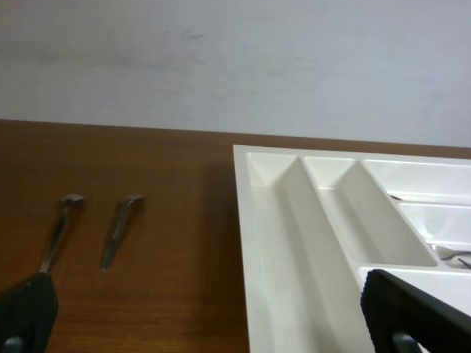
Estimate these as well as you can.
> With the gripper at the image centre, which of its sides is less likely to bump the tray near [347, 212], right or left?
left
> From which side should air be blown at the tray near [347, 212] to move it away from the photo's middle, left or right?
left
